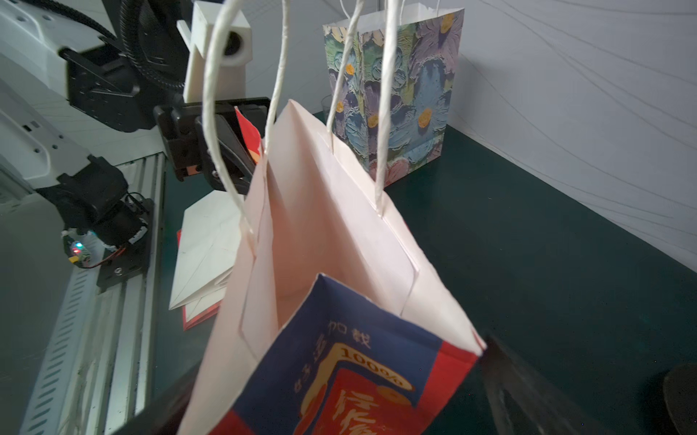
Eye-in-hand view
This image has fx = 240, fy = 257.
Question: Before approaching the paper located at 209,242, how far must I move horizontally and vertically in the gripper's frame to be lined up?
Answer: left: 25.4 cm and down: 14.0 cm

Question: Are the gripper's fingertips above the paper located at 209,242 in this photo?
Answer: no

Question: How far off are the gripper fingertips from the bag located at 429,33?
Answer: 44.2 cm

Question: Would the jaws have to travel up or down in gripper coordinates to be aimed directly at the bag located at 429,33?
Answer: up

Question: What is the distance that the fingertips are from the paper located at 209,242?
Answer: 40.7 cm

